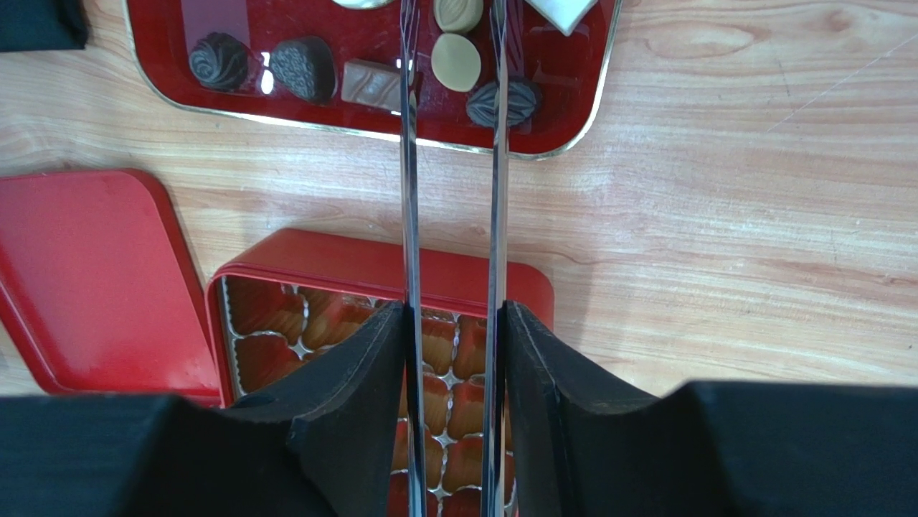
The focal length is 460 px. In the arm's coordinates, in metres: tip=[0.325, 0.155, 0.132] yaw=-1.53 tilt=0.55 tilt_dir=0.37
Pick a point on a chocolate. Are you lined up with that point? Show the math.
Chocolate: at (218, 58)
Going straight down, the gripper lands at: (495, 213)
Gap right in the picture: about -0.141 m
Gap up in the picture: about 0.082 m
Picture right, in the arm's axes = (cos(yaw), sin(yaw)) = (cos(-1.53), sin(-1.53)) = (0.041, -0.999)
Picture up, in the arm's axes = (-sin(yaw), cos(yaw)) = (0.999, 0.041)
Move = gap right * picture right + gap up * picture up = -0.141 * (0.041, -0.999) + 0.082 * (0.999, 0.041) = (0.076, 0.144) m
New position = tip + move = (0.325, 0.155) + (0.076, 0.144) = (0.401, 0.299) m
Distance to move = sqrt(0.076^2 + 0.144^2) = 0.163 m
Lined up (within 0.02 m)? 0.163 >= 0.02, so no
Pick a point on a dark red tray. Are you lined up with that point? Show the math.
Dark red tray: at (565, 63)
Going straight down, the gripper lands at: (495, 213)
Gap right in the picture: about 0.033 m
Gap up in the picture: about 0.076 m
Picture right, in the arm's axes = (cos(yaw), sin(yaw)) = (cos(-1.53), sin(-1.53)) = (0.041, -0.999)
Picture up, in the arm's axes = (-sin(yaw), cos(yaw)) = (0.999, 0.041)
Move = gap right * picture right + gap up * picture up = 0.033 * (0.041, -0.999) + 0.076 * (0.999, 0.041) = (0.077, -0.030) m
New position = tip + move = (0.325, 0.155) + (0.077, -0.030) = (0.402, 0.125) m
Distance to move = sqrt(0.077^2 + (-0.030)^2) = 0.083 m
Lined up (within 0.02 m)? 0.083 >= 0.02, so no
